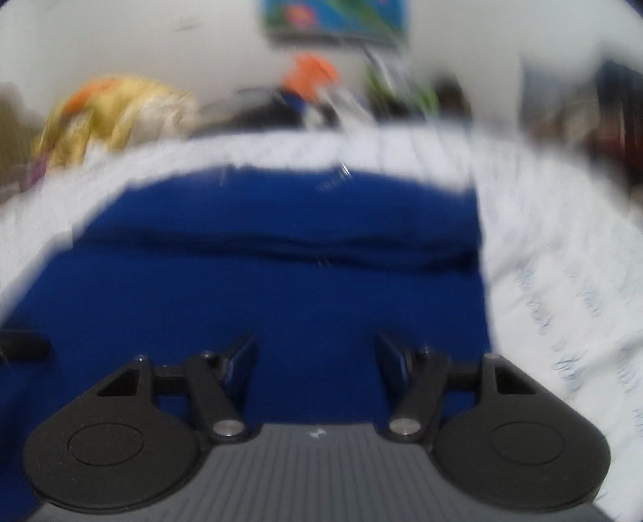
### What's the z-distance of pixel (330, 104) from the camera? Roughly is fine. Answer in a sentence.
From the viewpoint of this photo, pixel (330, 104) is 0.70 metres away.

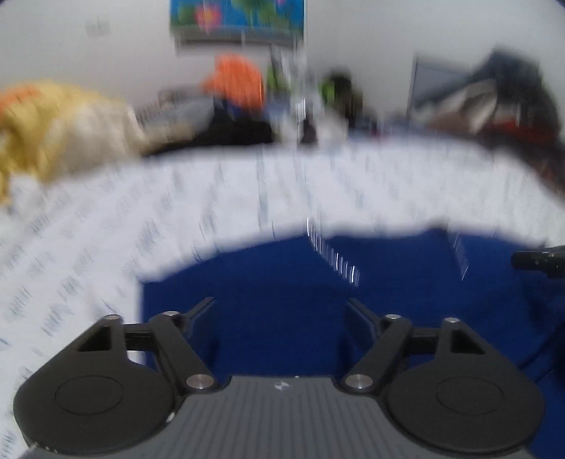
### What's the z-distance of pixel (160, 148) from the camera? Roughly is fine. Answer in a sentence.
From the viewpoint of this photo, pixel (160, 148) is 0.50 metres away.

